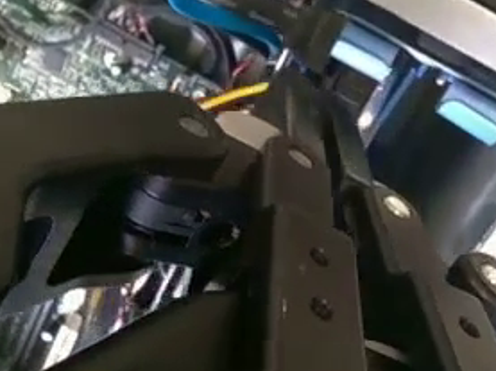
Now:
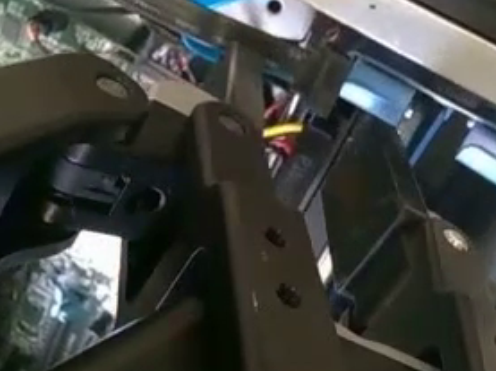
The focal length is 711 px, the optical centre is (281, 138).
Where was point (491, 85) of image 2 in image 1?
[473, 42]
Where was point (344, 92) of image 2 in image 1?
[335, 50]
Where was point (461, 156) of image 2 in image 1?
[442, 111]
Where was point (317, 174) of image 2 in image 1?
hidden
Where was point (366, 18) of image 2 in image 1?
out of view
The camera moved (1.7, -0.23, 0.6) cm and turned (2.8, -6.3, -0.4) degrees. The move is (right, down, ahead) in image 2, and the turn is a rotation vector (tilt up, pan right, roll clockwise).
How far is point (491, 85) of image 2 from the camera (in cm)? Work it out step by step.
In image 1: (473, 42)
Lens distortion: small
With the camera's turn undone = (473, 42) rotated by (-2.8, 6.3, 0.4) degrees = (559, 76)
Parallax in x = 559 - 491 = 68 px
Pixels from centre = 559 - 281 = 278 px
Depth = (focal length · move right - pixels from centre · move ahead) / parallax = (711 · 1.7 - 278 · 0.6) / 68 = (1208.7 - 166.8) / 68 = 1041.9 / 68 = 15.3 cm
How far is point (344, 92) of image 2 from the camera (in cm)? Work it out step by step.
In image 1: (335, 50)
Lens distortion: small
With the camera's turn undone = (335, 50) rotated by (-2.8, 6.3, 0.4) degrees = (415, 85)
Parallax in x = 415 - 344 = 71 px
Pixels from centre = 415 - 281 = 134 px
Depth = (focal length · move right - pixels from centre · move ahead) / parallax = (711 · 1.7 - 134 · 0.6) / 71 = (1208.7 - 80.4) / 71 = 1128.3 / 71 = 15.9 cm
